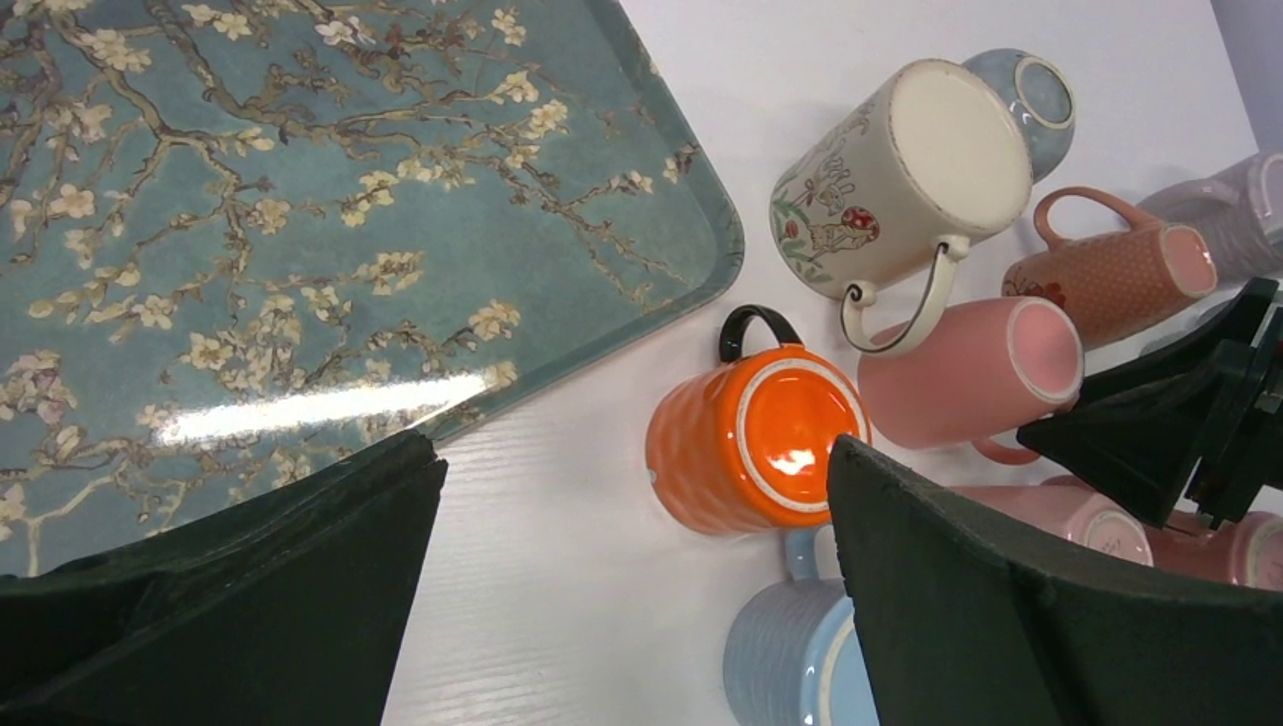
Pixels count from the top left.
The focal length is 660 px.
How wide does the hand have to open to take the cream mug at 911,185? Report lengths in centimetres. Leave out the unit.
9.8
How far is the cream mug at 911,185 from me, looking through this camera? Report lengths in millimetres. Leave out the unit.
324
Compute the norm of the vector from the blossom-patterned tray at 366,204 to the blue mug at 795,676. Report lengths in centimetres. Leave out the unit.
29.8
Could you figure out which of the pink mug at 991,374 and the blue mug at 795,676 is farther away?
pink mug
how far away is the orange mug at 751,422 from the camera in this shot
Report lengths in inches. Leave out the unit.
11.3
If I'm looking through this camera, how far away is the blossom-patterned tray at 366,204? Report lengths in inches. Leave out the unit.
12.8
